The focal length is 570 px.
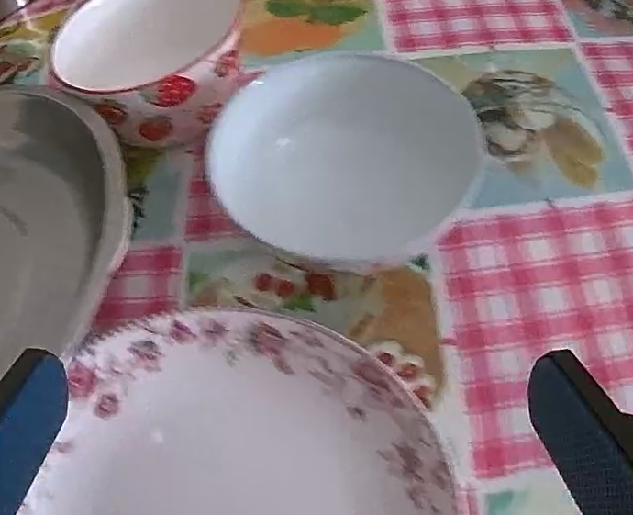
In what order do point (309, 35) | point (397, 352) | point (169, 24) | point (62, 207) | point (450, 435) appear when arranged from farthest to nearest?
point (309, 35) > point (169, 24) > point (62, 207) > point (397, 352) > point (450, 435)

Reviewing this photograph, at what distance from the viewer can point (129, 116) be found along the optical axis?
26.4 cm

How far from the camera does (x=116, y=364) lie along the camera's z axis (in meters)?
0.22

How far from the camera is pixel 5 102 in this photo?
0.27 m

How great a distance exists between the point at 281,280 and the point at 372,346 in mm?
52

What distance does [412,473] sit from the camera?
192mm

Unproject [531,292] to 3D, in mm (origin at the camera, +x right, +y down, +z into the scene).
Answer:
(96, 17, 240)

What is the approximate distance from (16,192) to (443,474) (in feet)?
0.79

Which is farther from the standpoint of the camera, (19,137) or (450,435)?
(19,137)

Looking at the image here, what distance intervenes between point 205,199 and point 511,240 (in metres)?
0.15

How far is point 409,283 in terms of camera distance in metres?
0.25

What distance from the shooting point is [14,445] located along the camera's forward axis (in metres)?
0.08

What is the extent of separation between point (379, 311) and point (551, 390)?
0.14 metres

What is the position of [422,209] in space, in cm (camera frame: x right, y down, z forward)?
(4.2, -1.9, 22.2)

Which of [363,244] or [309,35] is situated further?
[309,35]

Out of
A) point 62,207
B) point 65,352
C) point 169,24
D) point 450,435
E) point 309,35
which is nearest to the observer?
point 65,352

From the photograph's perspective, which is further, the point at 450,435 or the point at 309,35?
the point at 309,35

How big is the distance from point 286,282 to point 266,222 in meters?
0.04

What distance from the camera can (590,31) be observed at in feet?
1.05

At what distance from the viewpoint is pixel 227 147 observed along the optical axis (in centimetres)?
23.6

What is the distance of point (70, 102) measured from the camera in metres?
0.25

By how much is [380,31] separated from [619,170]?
0.563 ft

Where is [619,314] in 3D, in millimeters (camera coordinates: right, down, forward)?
(137, 29, 228)
